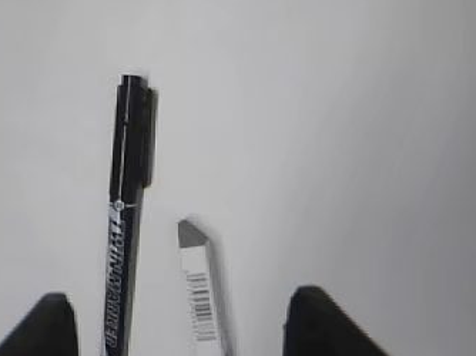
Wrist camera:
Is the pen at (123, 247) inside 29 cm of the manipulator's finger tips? yes
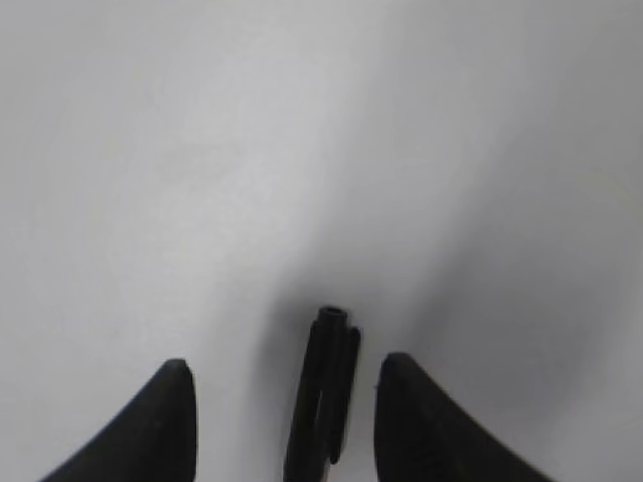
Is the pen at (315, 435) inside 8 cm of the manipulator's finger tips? yes
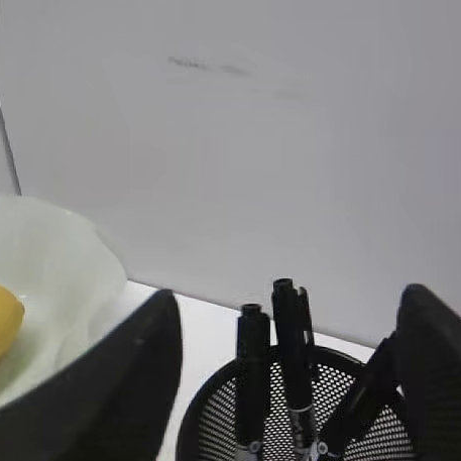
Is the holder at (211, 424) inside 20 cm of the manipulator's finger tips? yes
